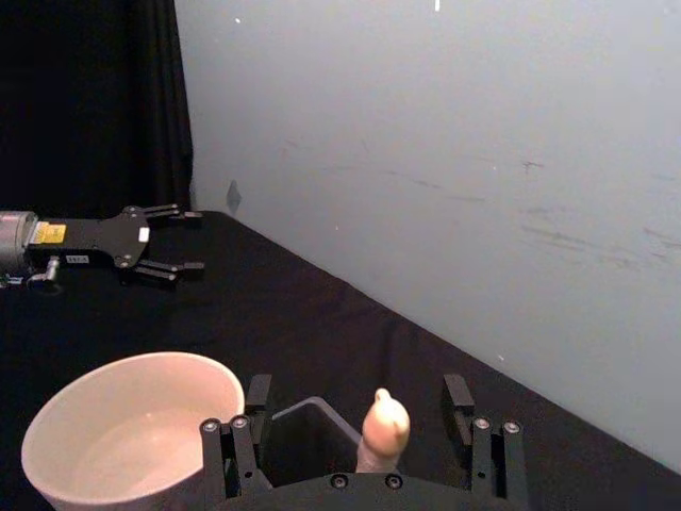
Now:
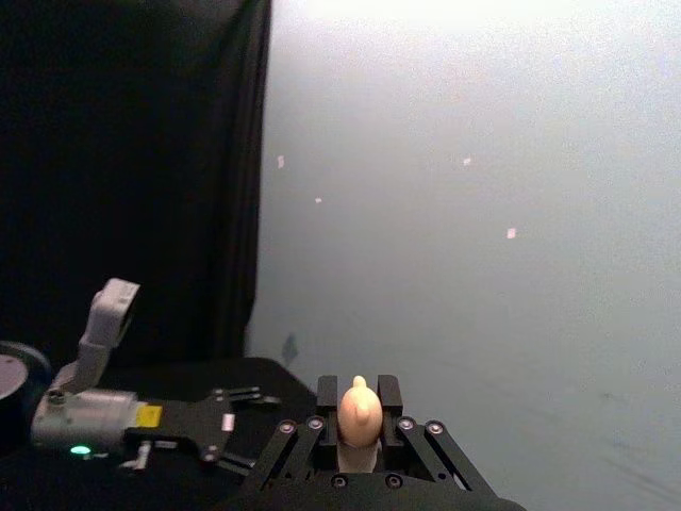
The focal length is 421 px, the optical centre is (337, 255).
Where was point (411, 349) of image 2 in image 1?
[345, 165]
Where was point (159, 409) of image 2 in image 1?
[63, 227]
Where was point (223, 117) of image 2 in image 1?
out of view
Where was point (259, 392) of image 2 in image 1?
[178, 208]
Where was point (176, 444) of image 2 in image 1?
[87, 257]
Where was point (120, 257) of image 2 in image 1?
[25, 113]
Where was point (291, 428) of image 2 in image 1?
on the gripper
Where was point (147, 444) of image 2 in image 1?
[55, 259]
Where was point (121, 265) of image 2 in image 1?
[29, 123]
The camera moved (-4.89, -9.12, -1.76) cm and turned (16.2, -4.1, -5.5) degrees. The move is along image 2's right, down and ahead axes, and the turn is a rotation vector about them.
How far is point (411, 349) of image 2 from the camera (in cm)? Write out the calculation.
In image 1: (345, 165)
Lens distortion: small
Corrected for the turn = (345, 165) rotated by (-16.2, 4.1, 5.5) degrees = (378, 288)
Disparity in y = 288 - 349 = -61 px
Pixels from centre = 288 - 255 = 33 px
Depth = (focal length * move down - pixels from centre * move ahead) / disparity = (421 * (-9.12) - 33 * (-1.76)) / (-61) = (-3839.52 - (-58.08)) / (-61) = -3781.44 / (-61) = 62.0 cm
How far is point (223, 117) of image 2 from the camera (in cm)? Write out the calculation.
In image 1: out of view, so can't triangulate
Estimated depth ≈ 99.2 cm
